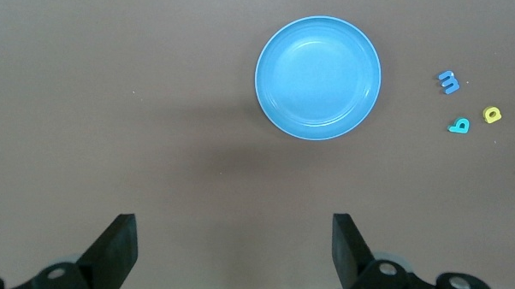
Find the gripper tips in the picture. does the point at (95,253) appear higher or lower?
In the picture, the point at (95,253) appears lower than the gripper tips.
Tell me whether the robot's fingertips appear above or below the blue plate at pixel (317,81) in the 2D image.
The robot's fingertips appear below the blue plate at pixel (317,81) in the 2D image.
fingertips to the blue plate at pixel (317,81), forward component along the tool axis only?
Still 378 millimeters.
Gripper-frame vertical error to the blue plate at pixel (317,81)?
Go 53 millimeters up.
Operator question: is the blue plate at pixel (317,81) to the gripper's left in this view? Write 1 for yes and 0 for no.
0
